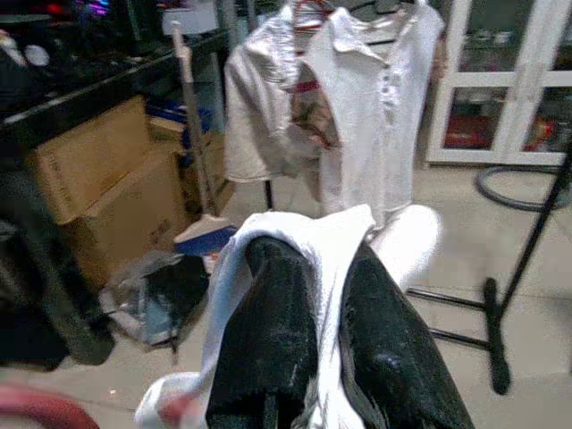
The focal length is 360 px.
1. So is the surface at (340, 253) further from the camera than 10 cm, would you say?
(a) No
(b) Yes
(a)
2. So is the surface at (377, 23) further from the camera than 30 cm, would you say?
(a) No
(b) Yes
(b)
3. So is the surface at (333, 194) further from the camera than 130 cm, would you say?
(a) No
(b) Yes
(a)
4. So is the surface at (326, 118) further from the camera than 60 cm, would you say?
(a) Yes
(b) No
(a)
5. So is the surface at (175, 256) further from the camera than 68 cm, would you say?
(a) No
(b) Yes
(b)
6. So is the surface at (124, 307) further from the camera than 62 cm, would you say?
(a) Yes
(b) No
(a)
